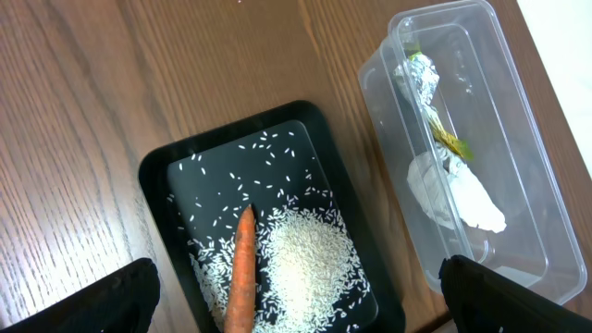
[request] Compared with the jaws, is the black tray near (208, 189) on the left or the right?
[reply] Left
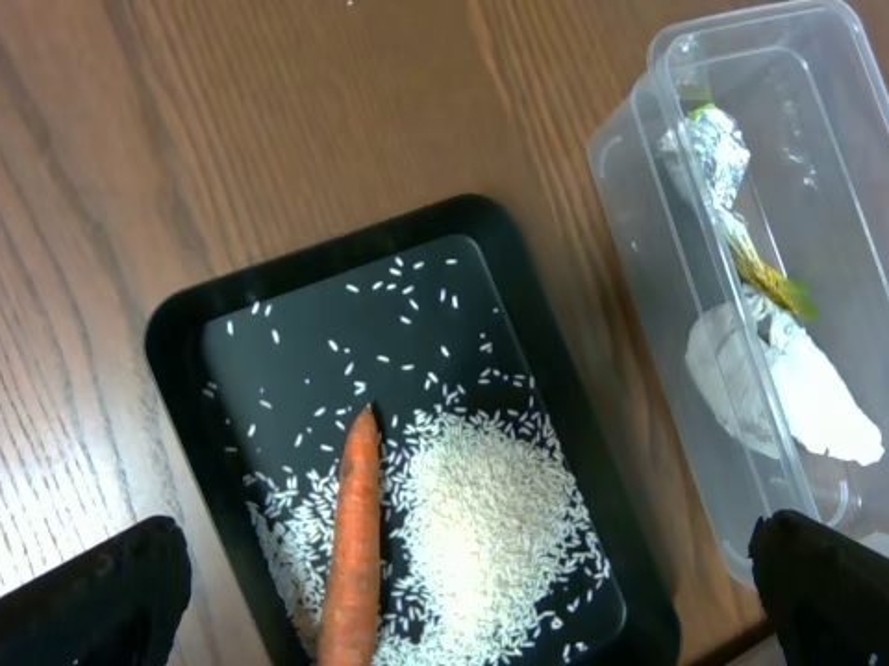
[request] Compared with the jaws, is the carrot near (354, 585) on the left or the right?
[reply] Left
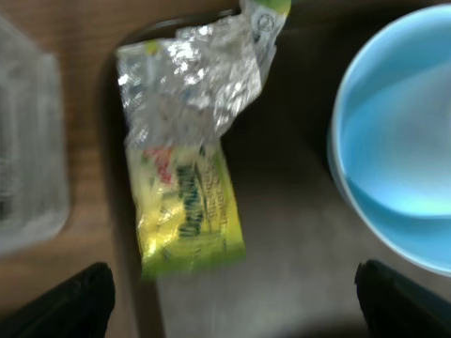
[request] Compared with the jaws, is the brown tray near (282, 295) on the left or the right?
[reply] Right
